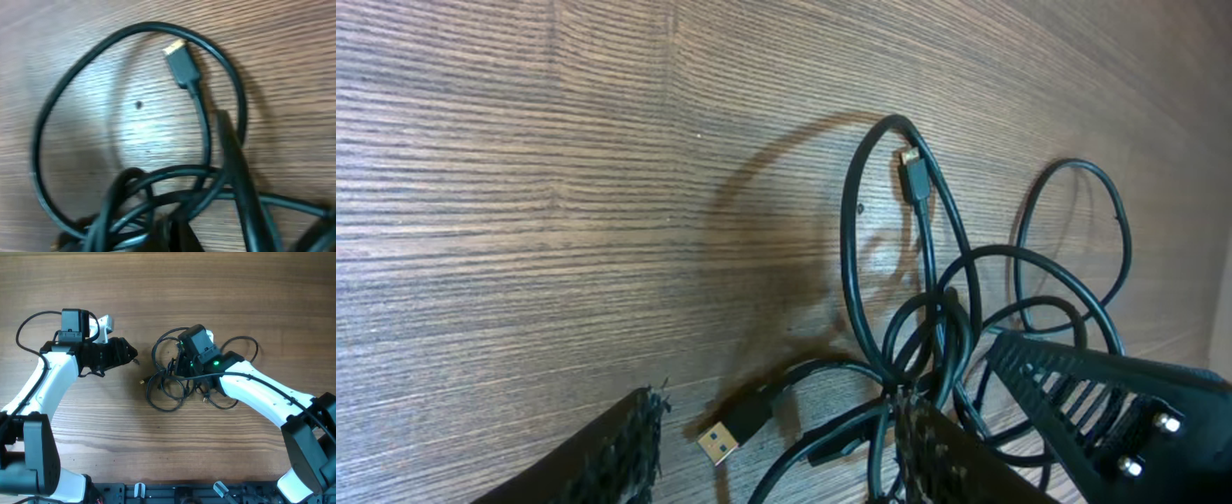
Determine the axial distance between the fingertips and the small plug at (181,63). That'd be 7.2 centimetres.
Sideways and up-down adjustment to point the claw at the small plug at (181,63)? 0.5 centimetres right and 5.1 centimetres up, then it's aligned.
